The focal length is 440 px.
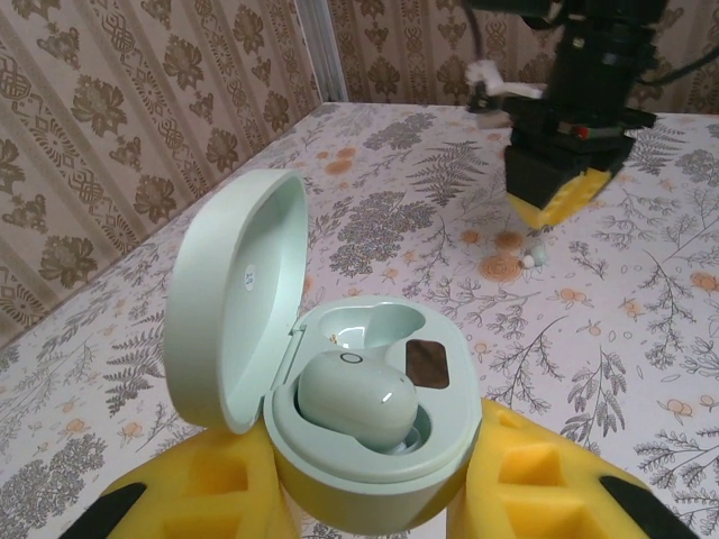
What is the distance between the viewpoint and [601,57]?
0.932 ft

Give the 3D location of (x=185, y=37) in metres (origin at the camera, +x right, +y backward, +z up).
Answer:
(-0.252, -0.615, 0.330)

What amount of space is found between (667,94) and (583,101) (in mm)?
422

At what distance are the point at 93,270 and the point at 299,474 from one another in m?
0.613

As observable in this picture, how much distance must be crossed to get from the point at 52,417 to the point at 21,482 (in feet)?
0.189

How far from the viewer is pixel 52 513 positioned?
31.9 cm

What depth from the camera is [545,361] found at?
33.2 cm

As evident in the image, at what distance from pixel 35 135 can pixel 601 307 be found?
610 millimetres

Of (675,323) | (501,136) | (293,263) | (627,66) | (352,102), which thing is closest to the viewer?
(293,263)

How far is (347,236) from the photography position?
0.500m

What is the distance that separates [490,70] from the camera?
367 millimetres

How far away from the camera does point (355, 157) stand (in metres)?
0.639

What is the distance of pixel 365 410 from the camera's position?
0.071 m

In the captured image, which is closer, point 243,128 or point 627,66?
point 627,66

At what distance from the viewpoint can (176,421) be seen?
1.174 ft

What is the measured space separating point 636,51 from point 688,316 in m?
0.200

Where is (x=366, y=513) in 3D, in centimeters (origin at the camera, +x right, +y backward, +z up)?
(0.1, -6.7, -3.8)

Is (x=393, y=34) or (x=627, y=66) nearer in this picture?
(x=627, y=66)

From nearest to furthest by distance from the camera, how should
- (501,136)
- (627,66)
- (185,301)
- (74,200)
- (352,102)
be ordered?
(185,301), (627,66), (74,200), (501,136), (352,102)

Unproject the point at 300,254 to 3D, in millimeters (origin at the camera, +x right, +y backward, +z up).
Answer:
(-16, -113, 4)

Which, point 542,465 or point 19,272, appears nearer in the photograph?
point 542,465

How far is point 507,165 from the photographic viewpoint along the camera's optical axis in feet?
1.131

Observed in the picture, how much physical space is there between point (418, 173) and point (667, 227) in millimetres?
283
